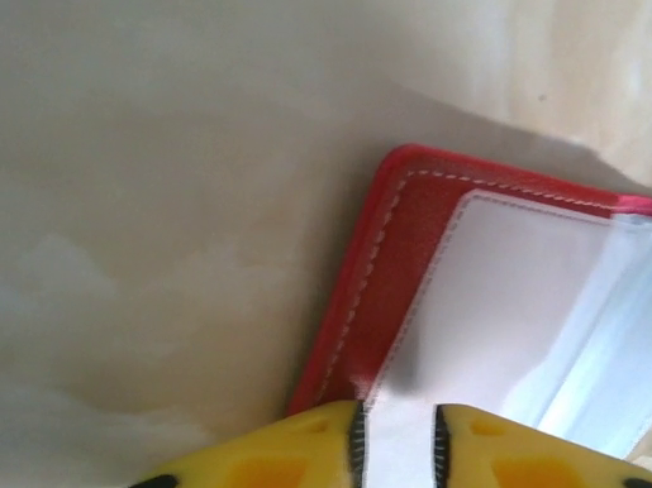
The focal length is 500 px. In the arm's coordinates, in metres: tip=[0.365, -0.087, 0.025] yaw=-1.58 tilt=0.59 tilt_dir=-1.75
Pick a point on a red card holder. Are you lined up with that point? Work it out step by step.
Red card holder: at (420, 183)
Going straight down, the gripper lands at: (385, 406)
Gap right in the image ≈ 0.006 m
Gap up in the image ≈ 0.047 m
Image right, in the arm's axes = (cos(yaw), sin(yaw)) = (cos(-1.58), sin(-1.58)) = (-0.009, -1.000)
Image up, in the arm's axes = (-sin(yaw), cos(yaw)) = (1.000, -0.009)
Move = gap right × image right + gap up × image up = 0.006 × (-0.009, -1.000) + 0.047 × (1.000, -0.009) = (0.047, -0.006) m
Target = tip + move = (0.365, -0.087) + (0.047, -0.006) = (0.412, -0.093) m
Distance to move = √(0.047² + (-0.006)²) = 0.047 m
Lined up (within 0.02 m)? 0.047 ≥ 0.02, so no
